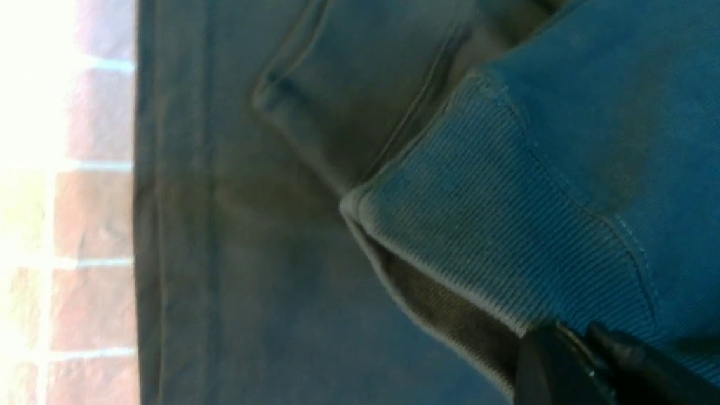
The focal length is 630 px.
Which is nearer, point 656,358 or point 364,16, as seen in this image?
point 656,358

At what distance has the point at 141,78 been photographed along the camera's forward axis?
0.24 metres

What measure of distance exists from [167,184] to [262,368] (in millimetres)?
88

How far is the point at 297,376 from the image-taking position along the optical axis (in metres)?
0.27

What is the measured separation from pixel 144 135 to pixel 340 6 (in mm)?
91

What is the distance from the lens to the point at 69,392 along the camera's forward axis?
0.26m

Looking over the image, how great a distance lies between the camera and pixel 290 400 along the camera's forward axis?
0.27 metres

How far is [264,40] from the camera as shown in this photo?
0.811 ft

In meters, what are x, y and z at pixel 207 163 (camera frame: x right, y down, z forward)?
(-0.061, -0.015, 0.251)

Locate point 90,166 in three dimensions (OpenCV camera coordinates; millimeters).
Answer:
(-103, -14, 240)

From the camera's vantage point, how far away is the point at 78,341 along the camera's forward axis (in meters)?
0.25

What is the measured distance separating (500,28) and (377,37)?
0.05 metres

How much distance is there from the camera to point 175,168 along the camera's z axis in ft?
0.82

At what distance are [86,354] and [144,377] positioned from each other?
2.5 cm

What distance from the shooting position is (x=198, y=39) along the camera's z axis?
0.24 m

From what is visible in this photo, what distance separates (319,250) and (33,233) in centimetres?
11.3

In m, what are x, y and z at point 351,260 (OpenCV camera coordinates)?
(-0.004, 0.024, 0.268)

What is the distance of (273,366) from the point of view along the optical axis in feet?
0.89

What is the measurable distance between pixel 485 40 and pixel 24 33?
6.79 inches
